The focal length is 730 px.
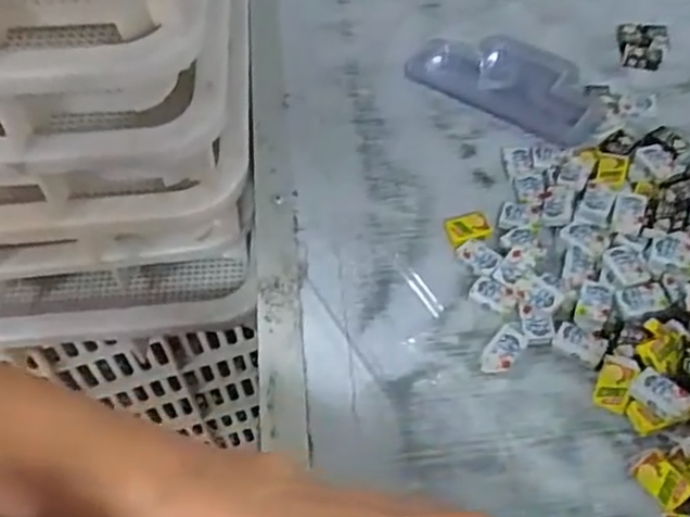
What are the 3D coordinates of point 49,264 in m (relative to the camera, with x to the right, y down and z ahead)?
(-0.223, 0.005, 0.547)

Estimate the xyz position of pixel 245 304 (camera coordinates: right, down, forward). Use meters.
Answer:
(-0.074, 0.035, 0.544)

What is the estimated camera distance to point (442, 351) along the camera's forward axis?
40.3 centimetres

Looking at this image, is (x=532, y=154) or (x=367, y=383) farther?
(x=532, y=154)

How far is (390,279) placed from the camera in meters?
0.433

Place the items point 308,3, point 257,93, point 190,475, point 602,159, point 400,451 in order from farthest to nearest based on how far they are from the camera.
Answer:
1. point 308,3
2. point 257,93
3. point 602,159
4. point 400,451
5. point 190,475

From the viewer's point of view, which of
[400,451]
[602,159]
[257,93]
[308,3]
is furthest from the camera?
[308,3]

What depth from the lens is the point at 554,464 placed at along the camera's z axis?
0.361 metres

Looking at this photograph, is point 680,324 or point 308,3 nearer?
point 680,324

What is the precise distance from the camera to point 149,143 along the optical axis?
0.429 meters

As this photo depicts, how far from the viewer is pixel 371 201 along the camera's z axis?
0.469 meters

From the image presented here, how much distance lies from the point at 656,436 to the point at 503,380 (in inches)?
3.10

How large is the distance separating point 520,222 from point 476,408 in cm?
12.6

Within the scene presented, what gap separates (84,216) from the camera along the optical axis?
1.558ft

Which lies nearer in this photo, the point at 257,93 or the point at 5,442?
the point at 5,442

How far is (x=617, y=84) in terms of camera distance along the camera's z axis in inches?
20.71

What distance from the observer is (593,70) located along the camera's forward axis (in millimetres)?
540

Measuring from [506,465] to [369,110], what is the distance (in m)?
0.274

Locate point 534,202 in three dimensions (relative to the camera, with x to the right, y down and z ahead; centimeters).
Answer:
(11.8, -3.5, 45.4)

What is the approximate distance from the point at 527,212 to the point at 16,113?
1.003 ft

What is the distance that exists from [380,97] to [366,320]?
0.192m

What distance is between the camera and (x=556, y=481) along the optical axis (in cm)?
35.6

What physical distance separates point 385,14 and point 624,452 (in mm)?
388
